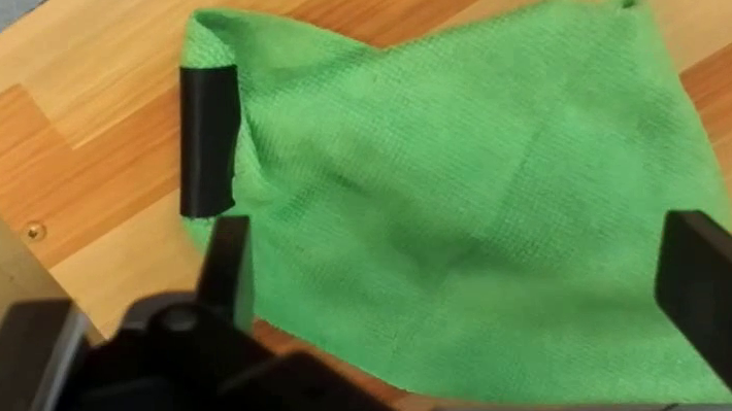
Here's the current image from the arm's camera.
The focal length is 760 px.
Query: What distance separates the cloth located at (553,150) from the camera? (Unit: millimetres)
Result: 217 mm.
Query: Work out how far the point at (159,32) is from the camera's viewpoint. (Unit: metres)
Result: 0.247 m.
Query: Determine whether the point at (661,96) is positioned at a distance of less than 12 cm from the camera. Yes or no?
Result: No.
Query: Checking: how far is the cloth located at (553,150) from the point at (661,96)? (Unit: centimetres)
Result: 3.4 cm.
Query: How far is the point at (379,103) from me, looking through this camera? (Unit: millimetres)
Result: 220 mm.
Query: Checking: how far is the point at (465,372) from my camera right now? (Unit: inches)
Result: 9.9 in.
